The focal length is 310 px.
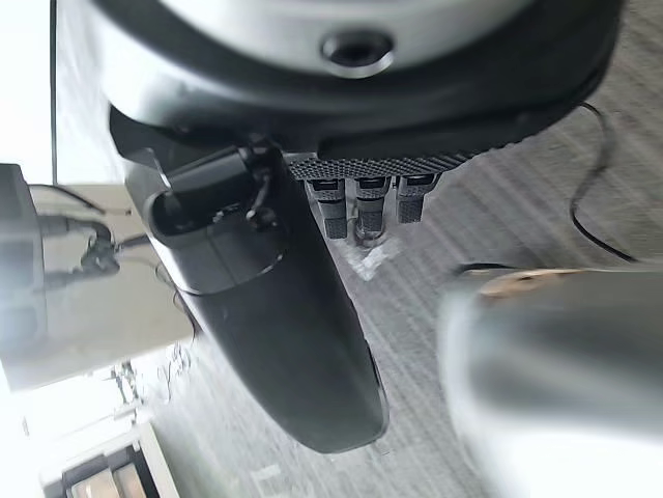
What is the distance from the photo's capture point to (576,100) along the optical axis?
0.174 feet

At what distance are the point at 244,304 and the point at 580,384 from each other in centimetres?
20.5

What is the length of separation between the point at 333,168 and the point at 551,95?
0.155 feet

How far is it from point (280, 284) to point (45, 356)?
5.164 ft

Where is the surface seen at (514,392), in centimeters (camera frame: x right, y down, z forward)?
(11.9, 8.5, 20.3)

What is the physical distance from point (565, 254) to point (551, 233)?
0.039 m

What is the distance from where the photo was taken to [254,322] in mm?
66

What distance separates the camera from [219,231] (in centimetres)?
5.6

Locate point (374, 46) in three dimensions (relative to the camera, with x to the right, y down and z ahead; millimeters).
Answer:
(6, -28, 41)

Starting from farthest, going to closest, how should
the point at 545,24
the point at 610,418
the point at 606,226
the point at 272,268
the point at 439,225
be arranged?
1. the point at 439,225
2. the point at 606,226
3. the point at 610,418
4. the point at 272,268
5. the point at 545,24

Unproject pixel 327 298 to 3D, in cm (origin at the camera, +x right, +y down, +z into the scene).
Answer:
(-0.1, 0.8, 7.1)

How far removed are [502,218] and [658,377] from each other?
455 millimetres

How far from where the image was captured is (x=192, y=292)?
0.205ft

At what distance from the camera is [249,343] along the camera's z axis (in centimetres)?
6.9

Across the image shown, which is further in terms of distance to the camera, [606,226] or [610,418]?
[606,226]

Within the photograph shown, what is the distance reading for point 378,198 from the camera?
14.3 cm

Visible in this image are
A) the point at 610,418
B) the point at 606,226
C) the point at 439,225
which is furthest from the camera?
the point at 439,225

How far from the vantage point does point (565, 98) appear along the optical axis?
5.1 cm

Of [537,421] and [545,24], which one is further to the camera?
[537,421]

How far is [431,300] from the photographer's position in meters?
0.691

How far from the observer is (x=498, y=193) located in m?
0.561

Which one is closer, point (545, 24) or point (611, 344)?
point (545, 24)
